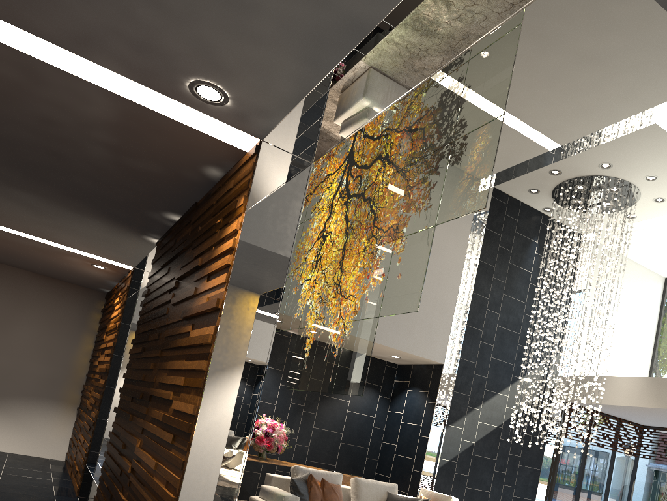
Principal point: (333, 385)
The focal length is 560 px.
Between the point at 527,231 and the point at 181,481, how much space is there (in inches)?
345

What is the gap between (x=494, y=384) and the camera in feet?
31.4

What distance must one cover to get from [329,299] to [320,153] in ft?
5.87

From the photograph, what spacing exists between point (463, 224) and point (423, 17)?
7.62 meters

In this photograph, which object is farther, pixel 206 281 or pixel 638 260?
pixel 638 260

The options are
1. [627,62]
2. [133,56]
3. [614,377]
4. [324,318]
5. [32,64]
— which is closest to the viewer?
[133,56]

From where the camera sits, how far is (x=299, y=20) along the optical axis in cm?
203

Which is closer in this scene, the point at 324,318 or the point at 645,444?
the point at 324,318

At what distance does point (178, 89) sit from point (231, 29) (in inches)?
24.0

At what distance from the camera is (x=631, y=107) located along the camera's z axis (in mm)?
6794

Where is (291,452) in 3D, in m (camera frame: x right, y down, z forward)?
(-0.69, 1.10, 9.26)

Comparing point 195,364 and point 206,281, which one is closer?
point 195,364

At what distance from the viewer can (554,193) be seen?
9.13 metres

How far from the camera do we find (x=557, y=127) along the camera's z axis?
7485mm

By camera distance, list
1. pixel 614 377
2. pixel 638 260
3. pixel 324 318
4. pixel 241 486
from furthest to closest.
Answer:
1. pixel 638 260
2. pixel 614 377
3. pixel 241 486
4. pixel 324 318

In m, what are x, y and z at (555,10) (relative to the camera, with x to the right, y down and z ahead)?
(2.23, -3.74, 5.62)

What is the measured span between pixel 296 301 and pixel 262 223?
235 centimetres

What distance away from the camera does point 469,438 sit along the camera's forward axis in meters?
9.37

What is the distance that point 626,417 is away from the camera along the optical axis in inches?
425

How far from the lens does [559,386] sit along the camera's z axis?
28.2 feet

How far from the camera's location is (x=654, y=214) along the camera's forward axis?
9230 millimetres

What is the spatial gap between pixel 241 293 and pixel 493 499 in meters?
7.83

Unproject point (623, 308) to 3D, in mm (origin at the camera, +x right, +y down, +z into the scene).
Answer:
(5745, -1530, 11119)
